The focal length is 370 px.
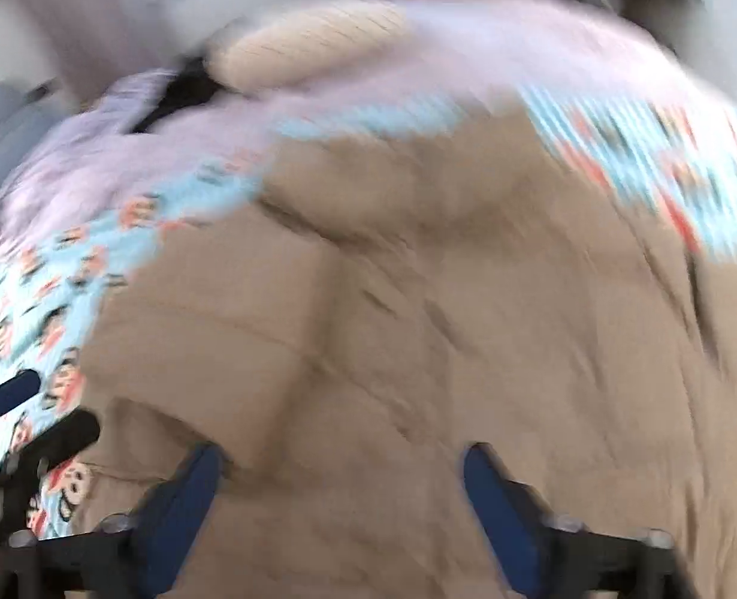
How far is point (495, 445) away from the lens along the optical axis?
0.544ft

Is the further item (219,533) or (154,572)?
(219,533)

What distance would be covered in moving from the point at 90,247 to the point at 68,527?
0.352 m

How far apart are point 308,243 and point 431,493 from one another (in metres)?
0.179

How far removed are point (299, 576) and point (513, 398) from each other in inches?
5.60

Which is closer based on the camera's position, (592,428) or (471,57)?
(592,428)

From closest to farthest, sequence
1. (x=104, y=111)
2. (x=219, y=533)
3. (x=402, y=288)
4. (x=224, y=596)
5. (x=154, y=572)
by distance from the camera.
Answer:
(x=154, y=572), (x=224, y=596), (x=219, y=533), (x=402, y=288), (x=104, y=111)

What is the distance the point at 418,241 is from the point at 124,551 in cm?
23.2

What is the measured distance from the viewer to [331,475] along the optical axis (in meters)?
0.173

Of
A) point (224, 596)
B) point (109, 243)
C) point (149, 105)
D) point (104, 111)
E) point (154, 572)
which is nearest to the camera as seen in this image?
point (154, 572)

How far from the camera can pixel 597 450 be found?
0.150m

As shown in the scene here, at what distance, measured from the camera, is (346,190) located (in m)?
0.246

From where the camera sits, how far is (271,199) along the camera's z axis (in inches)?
10.87

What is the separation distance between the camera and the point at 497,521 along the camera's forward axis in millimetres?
77

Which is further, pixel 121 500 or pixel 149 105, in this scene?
pixel 149 105

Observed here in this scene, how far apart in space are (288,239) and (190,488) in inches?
7.87

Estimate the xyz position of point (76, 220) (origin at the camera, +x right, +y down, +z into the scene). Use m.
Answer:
(-0.501, -0.161, 0.489)

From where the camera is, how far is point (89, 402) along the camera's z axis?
213 mm

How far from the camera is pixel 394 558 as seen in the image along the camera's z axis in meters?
0.140

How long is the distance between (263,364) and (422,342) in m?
0.091

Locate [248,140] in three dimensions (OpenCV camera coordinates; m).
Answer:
(-0.148, -0.209, 0.428)

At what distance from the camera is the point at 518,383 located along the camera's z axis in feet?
0.599

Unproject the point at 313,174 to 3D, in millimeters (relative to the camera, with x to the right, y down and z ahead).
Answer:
(-38, -90, 253)
